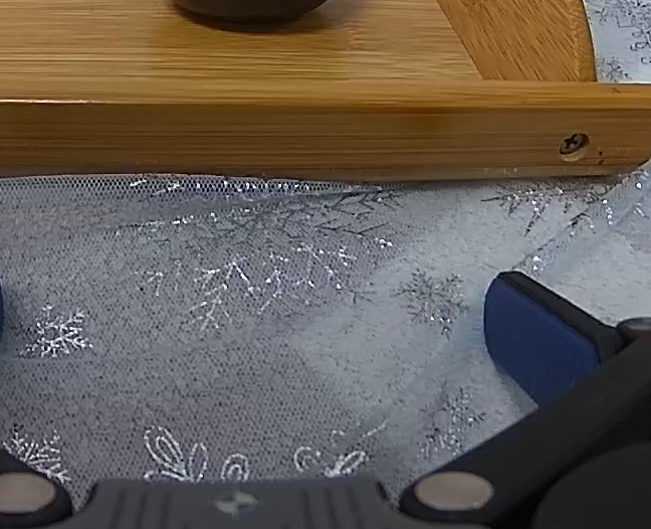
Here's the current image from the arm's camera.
Relative to pixel (504, 362), pixel (425, 290) is further back by 0.9 inches.
In camera coordinates, pixel (644, 427) has a depth of 3.1 inches.
From the viewpoint of this photo, pixel (150, 510) is 2.3 inches away.
Of pixel (35, 472) and pixel (376, 371), the one sitting further away is pixel (376, 371).
In the real scene, pixel (35, 472) and pixel (426, 431) are separated by 3.5 inches, point to point.
